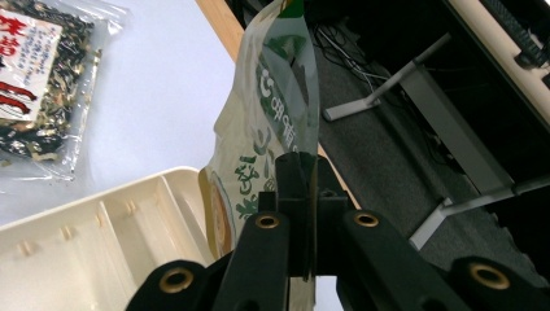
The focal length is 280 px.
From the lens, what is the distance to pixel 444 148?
6.061 ft

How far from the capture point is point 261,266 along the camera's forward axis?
0.056 m

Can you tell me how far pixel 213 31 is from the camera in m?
0.423

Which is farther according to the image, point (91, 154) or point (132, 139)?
point (132, 139)

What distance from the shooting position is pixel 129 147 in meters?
0.291

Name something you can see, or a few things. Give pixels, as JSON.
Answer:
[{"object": "tray", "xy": [97, 219]}, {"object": "pouch", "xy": [260, 141]}]

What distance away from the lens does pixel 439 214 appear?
153.9cm

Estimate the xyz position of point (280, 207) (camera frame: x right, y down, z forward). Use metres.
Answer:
(0.002, 0.014, 0.077)

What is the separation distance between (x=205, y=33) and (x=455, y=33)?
2.727ft

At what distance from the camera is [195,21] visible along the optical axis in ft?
1.361

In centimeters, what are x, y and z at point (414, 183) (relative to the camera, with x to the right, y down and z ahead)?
(80.9, 16.1, 162.7)

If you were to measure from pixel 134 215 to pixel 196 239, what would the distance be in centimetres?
6.8

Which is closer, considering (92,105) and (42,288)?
(42,288)

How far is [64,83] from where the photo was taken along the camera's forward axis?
0.274 metres

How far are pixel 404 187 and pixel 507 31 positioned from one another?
853 millimetres

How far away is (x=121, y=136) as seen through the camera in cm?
29.2

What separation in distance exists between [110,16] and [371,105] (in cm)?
158.6

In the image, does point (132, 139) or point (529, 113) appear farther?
point (529, 113)
